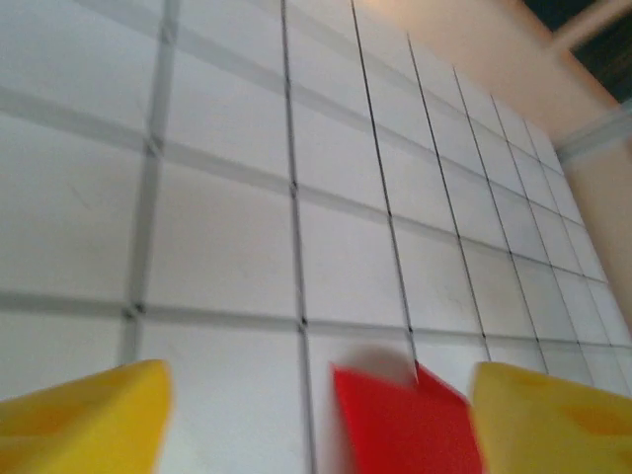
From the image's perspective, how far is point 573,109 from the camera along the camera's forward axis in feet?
2.224

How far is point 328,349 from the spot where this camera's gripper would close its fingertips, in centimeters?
16.1

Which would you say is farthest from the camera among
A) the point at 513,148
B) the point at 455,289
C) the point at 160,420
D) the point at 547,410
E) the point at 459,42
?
the point at 513,148

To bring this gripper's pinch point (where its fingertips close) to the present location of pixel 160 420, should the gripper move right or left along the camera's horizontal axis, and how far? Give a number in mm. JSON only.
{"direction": "left", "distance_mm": 37}

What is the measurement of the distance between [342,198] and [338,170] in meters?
0.027

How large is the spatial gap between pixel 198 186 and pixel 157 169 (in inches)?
1.00

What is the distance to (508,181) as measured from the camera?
53.5cm

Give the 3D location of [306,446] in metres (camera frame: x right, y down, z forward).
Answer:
(-0.004, 0.115, 0.216)

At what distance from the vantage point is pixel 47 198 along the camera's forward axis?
0.609ft

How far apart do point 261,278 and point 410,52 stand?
40.2 centimetres

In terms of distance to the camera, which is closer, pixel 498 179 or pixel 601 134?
pixel 498 179

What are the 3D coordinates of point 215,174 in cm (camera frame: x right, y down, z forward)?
(-6.3, -4.2, 25.0)

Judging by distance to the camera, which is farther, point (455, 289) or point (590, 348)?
point (590, 348)

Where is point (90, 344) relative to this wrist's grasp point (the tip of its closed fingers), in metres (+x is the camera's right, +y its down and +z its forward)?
(-0.102, 0.013, 0.080)

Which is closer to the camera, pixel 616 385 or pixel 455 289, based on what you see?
pixel 455 289

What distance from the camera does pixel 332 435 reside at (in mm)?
228

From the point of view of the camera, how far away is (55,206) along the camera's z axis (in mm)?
186

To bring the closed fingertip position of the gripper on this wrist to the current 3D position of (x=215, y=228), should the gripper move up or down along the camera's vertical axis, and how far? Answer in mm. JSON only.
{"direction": "up", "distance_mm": 41}

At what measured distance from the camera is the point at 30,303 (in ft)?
0.545

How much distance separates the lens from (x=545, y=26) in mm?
524

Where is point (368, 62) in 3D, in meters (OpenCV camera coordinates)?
(0.059, -0.192, 0.424)

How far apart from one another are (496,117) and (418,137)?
0.836ft

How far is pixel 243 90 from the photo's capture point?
0.960ft

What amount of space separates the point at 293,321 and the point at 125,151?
0.457 ft

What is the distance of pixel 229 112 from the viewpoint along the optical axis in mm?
276

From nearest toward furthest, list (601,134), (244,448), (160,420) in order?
(160,420) → (244,448) → (601,134)

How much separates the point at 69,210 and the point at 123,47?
0.120 m
